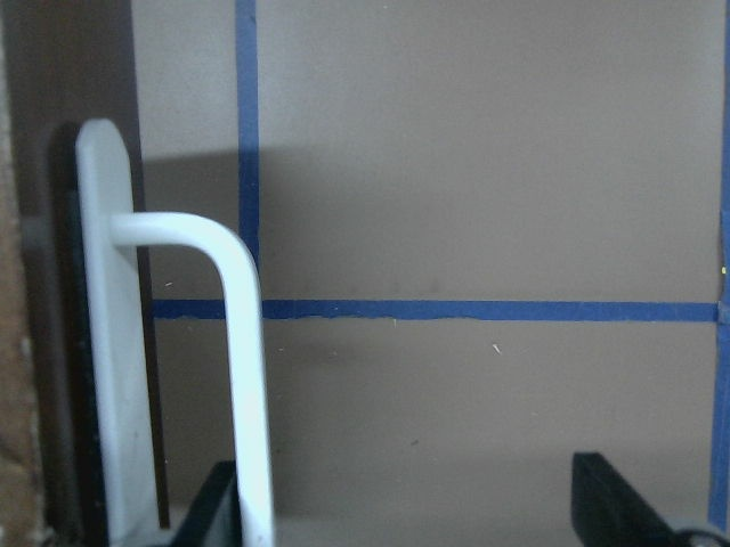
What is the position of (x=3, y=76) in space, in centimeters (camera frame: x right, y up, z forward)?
(-7.5, 4.1, 10.8)

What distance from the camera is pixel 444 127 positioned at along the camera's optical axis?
260mm

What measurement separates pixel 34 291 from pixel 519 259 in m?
0.211

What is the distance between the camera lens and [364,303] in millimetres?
264

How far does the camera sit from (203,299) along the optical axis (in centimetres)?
26.4

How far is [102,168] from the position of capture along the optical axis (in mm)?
128

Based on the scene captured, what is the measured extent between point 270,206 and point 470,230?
0.099 metres

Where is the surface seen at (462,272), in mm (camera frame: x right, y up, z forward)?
(48, 1, 264)

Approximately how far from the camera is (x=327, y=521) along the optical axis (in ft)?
0.889

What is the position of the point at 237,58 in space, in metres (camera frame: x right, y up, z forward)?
(-0.063, 0.106, 0.258)

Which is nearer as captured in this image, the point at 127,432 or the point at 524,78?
the point at 127,432

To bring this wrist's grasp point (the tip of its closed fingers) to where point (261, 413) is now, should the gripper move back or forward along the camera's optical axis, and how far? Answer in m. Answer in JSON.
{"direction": "back", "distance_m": 0.034}

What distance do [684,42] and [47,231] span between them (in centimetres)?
28.6

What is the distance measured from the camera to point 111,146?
0.131 m

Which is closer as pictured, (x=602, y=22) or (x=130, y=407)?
(x=130, y=407)

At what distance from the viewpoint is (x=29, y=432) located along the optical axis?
0.366 feet

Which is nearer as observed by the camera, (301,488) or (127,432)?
(127,432)

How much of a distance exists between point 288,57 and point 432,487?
0.226m

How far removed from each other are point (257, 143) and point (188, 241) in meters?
0.142

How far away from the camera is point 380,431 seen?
0.880 ft

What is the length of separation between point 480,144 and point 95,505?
8.52 inches

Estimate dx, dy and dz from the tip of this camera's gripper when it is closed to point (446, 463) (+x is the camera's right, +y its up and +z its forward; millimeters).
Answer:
(28, -38, 109)

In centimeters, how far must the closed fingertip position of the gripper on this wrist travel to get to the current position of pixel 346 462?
11.7

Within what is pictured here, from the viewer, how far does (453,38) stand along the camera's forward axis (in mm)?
257

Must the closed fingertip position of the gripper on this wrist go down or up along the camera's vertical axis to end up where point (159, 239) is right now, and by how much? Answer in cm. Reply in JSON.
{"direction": "up", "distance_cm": 6.7}
